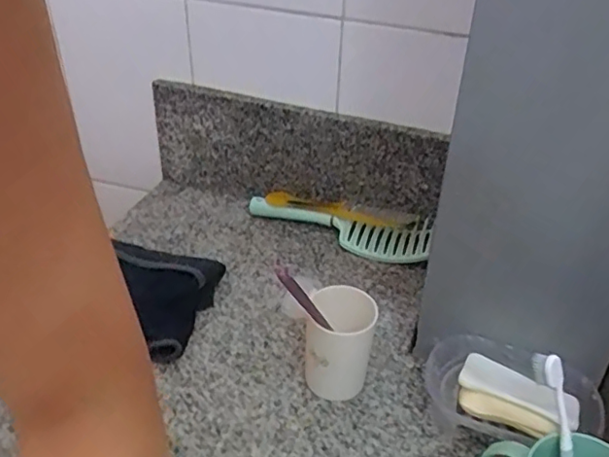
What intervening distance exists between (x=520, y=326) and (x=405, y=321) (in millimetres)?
122

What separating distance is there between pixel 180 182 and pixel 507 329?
1.604 ft

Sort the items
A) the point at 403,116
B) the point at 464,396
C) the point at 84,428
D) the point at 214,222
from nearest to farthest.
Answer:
the point at 84,428
the point at 464,396
the point at 403,116
the point at 214,222

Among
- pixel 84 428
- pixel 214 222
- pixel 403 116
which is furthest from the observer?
pixel 214 222

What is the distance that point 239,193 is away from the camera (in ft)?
2.639

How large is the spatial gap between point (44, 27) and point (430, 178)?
52.2 cm

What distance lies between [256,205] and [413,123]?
9.27 inches

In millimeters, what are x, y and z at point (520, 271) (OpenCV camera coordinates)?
(205, 41, 530)

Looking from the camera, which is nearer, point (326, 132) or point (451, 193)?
point (451, 193)

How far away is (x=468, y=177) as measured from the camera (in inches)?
18.02

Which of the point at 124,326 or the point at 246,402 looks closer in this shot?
the point at 124,326

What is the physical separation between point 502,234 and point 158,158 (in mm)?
498

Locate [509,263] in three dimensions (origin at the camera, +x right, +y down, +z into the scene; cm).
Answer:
(19.5, 3.3, 53.1)

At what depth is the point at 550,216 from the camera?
0.410m

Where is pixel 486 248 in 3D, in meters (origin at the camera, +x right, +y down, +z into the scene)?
(0.175, 0.019, 0.539)

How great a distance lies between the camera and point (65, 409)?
291 mm

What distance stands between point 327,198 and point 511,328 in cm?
28.8

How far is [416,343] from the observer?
0.582 meters

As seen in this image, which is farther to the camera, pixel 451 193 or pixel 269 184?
pixel 269 184

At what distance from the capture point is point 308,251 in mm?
721

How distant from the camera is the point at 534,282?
525 millimetres

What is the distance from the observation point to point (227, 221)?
769 millimetres

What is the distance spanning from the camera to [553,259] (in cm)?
47.4
